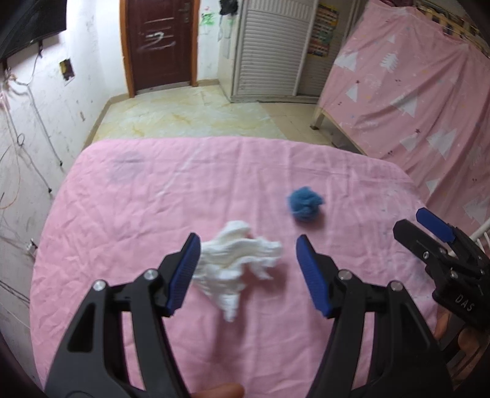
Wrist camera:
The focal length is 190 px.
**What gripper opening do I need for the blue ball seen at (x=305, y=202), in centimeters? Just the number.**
3.4

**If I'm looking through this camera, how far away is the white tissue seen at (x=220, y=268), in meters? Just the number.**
0.129

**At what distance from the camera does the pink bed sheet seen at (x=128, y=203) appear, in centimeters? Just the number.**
17.0

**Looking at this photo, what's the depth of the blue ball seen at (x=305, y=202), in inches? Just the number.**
6.8

